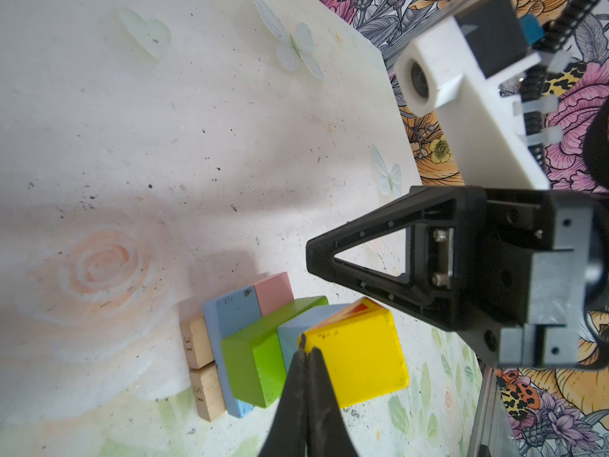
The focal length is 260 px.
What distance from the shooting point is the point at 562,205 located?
8.8 cm

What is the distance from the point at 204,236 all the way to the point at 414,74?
0.157m

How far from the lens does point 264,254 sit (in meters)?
0.212

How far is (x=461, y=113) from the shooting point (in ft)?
0.412

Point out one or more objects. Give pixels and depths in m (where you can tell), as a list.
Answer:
- pink brick (272,290): 0.172 m
- green brick (253,364): 0.122 m
- light blue cube (292,336)
- light blue brick (229,316): 0.147 m

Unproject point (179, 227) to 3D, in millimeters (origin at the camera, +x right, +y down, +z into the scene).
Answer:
(-81, -1, 168)

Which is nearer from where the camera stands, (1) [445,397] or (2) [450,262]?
(2) [450,262]

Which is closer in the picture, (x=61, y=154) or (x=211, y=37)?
(x=61, y=154)

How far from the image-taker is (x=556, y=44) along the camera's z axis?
0.380ft

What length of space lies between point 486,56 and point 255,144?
0.573ft

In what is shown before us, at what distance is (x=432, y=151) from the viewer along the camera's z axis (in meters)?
0.620

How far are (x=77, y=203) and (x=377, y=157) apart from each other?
14.98 inches

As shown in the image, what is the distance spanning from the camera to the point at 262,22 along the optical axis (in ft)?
0.920

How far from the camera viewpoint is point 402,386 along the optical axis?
0.326 feet

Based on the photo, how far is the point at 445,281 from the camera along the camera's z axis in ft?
0.408

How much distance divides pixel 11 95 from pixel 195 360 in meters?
0.155

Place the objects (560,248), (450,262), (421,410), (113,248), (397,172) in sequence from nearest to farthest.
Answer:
(560,248), (450,262), (113,248), (421,410), (397,172)

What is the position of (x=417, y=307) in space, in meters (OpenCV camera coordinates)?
(0.058, 0.038, 0.132)
